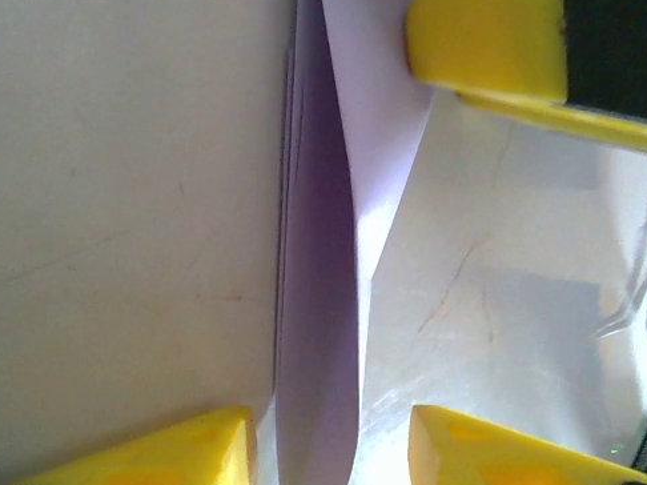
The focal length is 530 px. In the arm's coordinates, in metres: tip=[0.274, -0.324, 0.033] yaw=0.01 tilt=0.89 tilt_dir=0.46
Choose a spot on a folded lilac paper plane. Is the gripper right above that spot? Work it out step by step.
Folded lilac paper plane: pixel (318, 360)
Spot straight below the gripper: (273, 408)
Gap right in the image: about 0.011 m
Gap up in the image: about 0.007 m
Image right, in the arm's axes = (cos(yaw), sin(yaw)) = (cos(0.01), sin(0.01)) = (1.000, 0.010)
Image up, in the arm's axes = (-sin(yaw), cos(yaw)) = (-0.010, 1.000)
Move = gap right * image right + gap up * image up = 0.011 * (1.000, 0.010) + 0.007 * (-0.010, 1.000) = (0.011, 0.007) m
Target = tip + move = (0.274, -0.324) + (0.011, 0.007) = (0.285, -0.317) m
Length of the move = sqrt(0.011^2 + 0.007^2) = 0.013 m
Lined up (within 0.02 m)? 0.013 < 0.02, so yes
